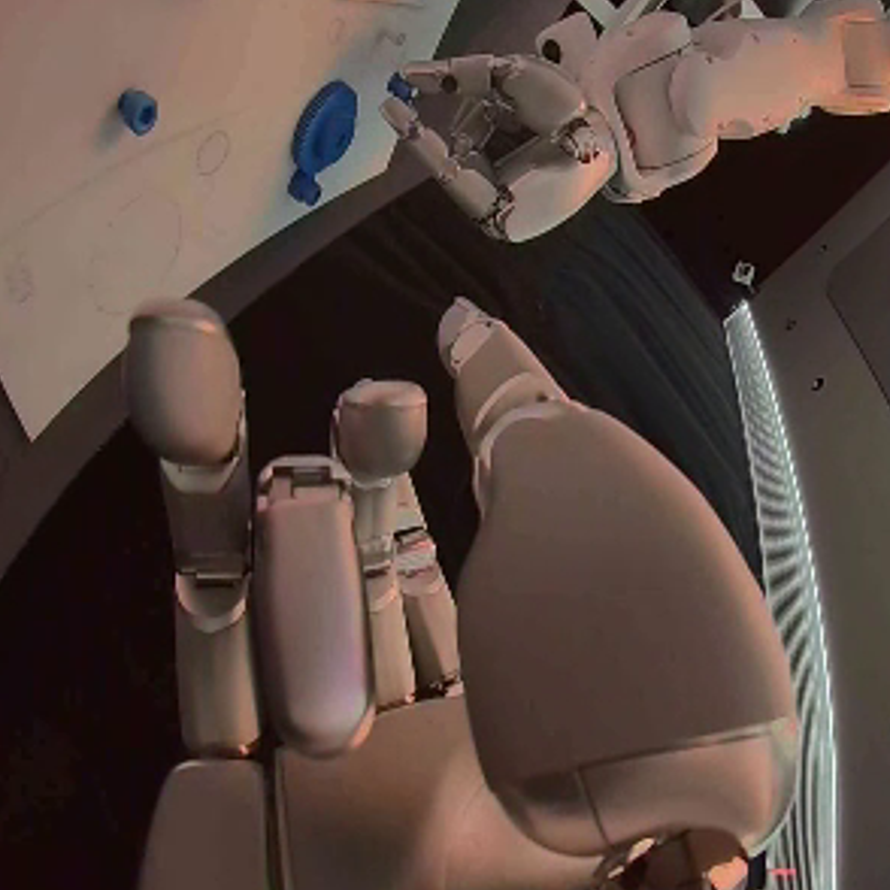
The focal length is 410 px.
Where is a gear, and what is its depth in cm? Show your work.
Pixel: (322, 128)
Edges: (292, 195), (347, 86)
Size in the image = √((347 - 292)² + (195 - 86)²) = 122 px
True size ≈ 7.7 cm
Distance = focal length × true size / size in the image = 410 × 7.7 / 122 = 25.9 cm
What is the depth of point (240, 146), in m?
0.195
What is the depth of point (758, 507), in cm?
205.1
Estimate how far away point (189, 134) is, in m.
0.154
